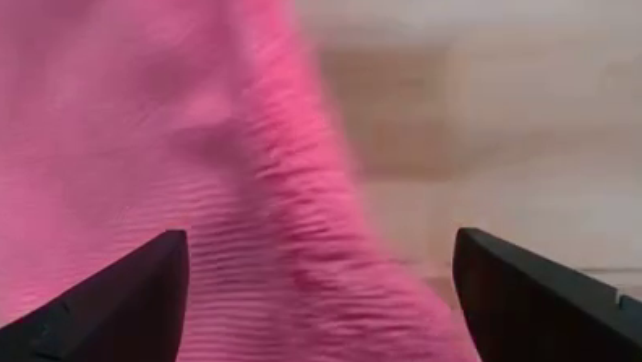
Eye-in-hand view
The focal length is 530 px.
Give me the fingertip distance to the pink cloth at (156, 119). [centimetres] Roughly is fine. 7cm
